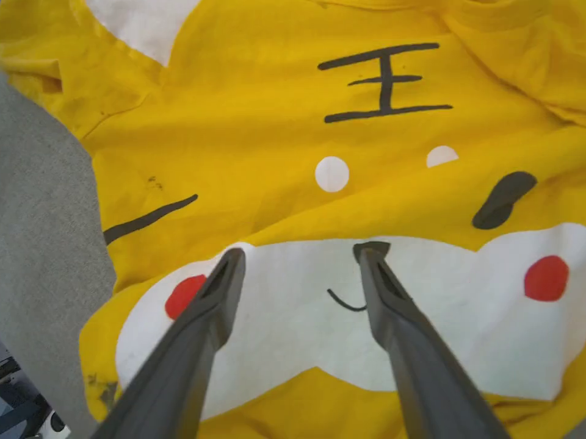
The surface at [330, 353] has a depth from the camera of 5.8 inches.
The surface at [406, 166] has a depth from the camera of 6.2 inches.
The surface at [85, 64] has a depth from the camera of 6.9 inches.
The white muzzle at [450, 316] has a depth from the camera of 5.5 inches.
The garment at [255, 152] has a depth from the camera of 6.5 inches.
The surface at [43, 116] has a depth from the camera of 7.9 inches.
